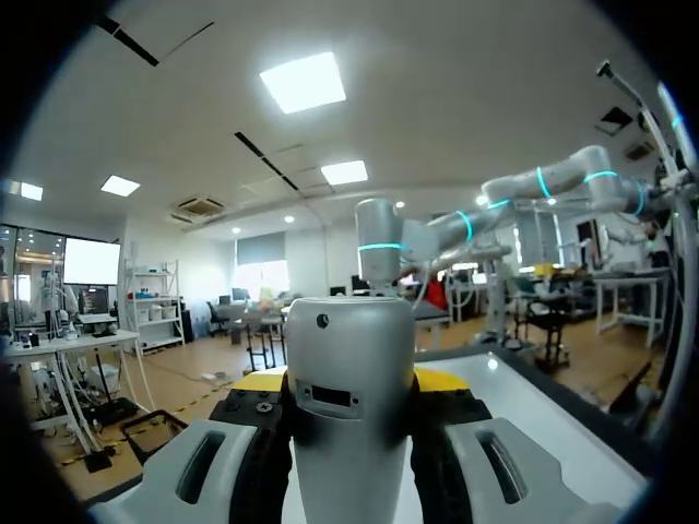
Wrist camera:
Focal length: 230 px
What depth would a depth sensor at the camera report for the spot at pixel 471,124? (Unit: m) around 2.03 m
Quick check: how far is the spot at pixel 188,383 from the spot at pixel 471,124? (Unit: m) around 4.44 m
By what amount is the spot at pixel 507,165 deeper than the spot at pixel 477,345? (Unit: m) around 2.17 m
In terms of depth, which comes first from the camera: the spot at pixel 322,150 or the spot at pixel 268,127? the spot at pixel 268,127
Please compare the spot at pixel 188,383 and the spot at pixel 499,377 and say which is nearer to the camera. the spot at pixel 499,377
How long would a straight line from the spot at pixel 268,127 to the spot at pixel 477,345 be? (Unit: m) around 2.51 m
